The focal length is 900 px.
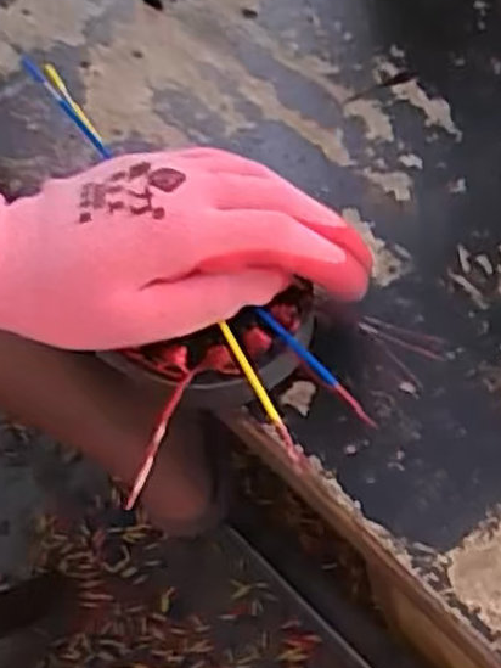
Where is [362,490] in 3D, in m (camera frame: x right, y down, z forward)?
(0.048, 0.066, 0.374)

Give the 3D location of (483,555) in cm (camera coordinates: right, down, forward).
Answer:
(9.5, 9.1, 35.5)

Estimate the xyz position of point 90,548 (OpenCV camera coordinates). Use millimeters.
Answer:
(-161, 222, 954)

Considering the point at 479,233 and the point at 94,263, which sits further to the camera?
the point at 479,233

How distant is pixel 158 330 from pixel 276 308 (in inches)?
2.01

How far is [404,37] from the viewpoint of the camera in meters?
0.505

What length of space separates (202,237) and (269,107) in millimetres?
169

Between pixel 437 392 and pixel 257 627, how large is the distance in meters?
0.577

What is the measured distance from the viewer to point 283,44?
0.510 metres

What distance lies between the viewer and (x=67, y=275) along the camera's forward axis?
338 millimetres

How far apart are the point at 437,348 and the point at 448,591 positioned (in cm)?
11.1

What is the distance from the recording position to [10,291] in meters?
0.345

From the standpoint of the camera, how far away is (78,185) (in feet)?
1.204

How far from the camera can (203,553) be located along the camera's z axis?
938 millimetres

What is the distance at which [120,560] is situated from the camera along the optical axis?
949 mm

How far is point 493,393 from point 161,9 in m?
0.288

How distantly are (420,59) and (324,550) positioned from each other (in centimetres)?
55.9

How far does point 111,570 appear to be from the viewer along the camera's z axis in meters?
0.944

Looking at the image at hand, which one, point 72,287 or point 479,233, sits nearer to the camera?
point 72,287

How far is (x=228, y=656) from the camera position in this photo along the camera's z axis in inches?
34.92
